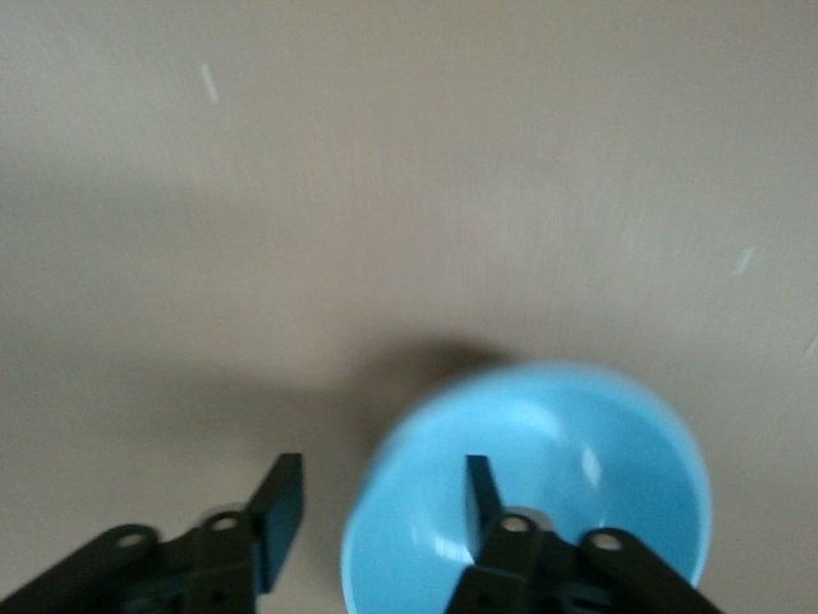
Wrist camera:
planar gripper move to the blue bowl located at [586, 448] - Right: 8.2 cm and up: 0.3 cm.
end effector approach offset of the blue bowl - 4.0 cm.
